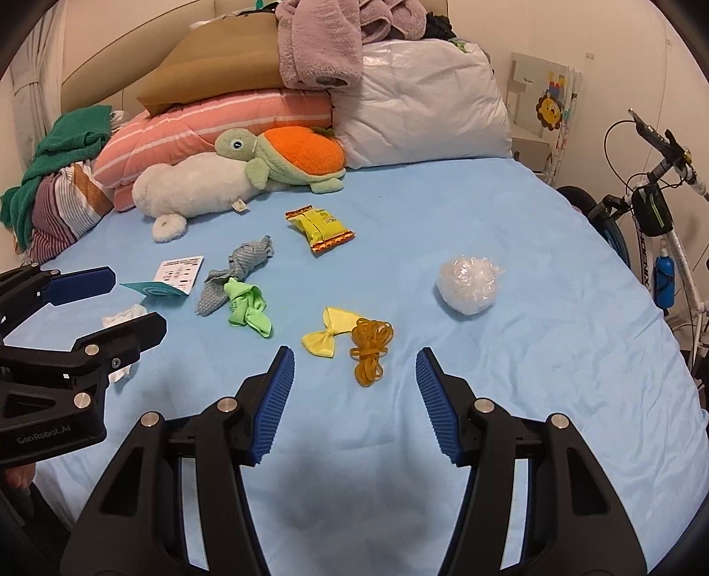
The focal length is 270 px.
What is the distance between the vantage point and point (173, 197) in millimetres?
391

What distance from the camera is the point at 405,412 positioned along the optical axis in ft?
0.736

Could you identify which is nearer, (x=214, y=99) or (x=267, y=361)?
(x=267, y=361)

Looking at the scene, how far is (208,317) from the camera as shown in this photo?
296 millimetres

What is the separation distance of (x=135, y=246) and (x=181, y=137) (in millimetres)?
246

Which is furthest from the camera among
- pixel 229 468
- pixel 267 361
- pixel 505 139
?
pixel 505 139

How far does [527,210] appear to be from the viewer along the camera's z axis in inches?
17.45

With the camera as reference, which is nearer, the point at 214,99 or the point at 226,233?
the point at 226,233

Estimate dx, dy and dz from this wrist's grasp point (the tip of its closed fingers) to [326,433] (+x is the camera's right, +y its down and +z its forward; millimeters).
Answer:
(-26, 93, 83)

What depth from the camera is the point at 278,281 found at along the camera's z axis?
335 millimetres

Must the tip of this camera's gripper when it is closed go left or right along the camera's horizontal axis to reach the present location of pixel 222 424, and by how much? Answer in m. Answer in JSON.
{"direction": "left", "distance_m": 0.041}

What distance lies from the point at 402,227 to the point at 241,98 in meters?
0.435

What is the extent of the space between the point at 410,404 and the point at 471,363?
7.8 centimetres

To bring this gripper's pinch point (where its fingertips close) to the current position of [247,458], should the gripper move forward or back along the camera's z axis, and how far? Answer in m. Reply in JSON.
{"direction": "back", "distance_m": 0.066}

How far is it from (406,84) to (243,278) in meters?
0.479

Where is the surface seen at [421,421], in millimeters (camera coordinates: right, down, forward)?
(60, 122, 218)

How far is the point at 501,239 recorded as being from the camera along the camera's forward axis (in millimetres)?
384

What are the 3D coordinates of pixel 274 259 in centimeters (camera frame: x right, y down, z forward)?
(-10.9, -3.4, 36.1)

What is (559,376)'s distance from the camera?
9.02 inches

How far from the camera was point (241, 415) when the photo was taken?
0.242 ft

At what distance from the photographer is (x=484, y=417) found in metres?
0.071

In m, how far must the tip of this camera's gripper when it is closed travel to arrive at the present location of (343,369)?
0.134

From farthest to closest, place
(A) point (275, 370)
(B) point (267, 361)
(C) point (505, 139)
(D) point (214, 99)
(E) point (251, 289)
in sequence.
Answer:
1. (C) point (505, 139)
2. (D) point (214, 99)
3. (E) point (251, 289)
4. (B) point (267, 361)
5. (A) point (275, 370)

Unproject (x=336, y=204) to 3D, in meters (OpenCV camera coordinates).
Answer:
(-0.031, -0.136, 0.448)

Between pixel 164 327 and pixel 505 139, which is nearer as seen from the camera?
pixel 164 327

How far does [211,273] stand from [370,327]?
20.3cm

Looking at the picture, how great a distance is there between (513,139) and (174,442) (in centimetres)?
126.8
